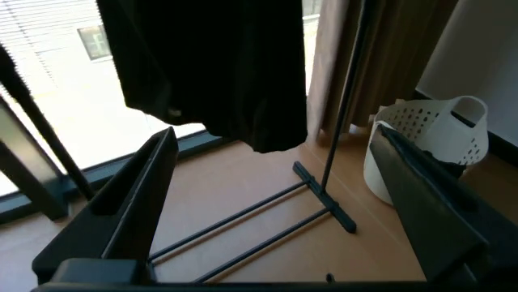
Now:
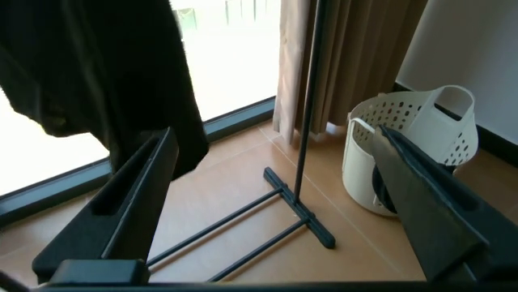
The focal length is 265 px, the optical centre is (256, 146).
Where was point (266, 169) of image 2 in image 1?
[296, 162]
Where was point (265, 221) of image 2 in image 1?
[295, 208]
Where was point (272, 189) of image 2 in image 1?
[300, 180]
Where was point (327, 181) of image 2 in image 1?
[349, 176]
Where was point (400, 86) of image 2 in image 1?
[420, 94]
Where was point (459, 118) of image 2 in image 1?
[473, 125]
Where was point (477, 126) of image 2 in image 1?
[489, 132]
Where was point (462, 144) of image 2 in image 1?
[474, 148]
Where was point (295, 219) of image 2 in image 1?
[321, 207]
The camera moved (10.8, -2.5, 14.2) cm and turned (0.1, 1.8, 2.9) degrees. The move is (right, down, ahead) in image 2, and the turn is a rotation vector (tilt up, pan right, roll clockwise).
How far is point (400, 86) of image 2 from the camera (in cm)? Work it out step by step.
In image 1: (420, 94)
Lens distortion: small
Corrected for the turn = (420, 94) rotated by (-0.1, -1.8, -2.9) degrees = (406, 88)
Shift in x = 406 − 400 = 6 px, too small to triangulate
Estimated depth ≈ 147.6 cm
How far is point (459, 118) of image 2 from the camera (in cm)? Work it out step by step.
In image 1: (473, 125)
Lens distortion: small
Corrected for the turn = (473, 125) rotated by (-0.1, -1.8, -2.9) degrees = (458, 116)
Shift in y = 116 − 118 = -2 px, too small to triangulate
Estimated depth ≈ 125.8 cm
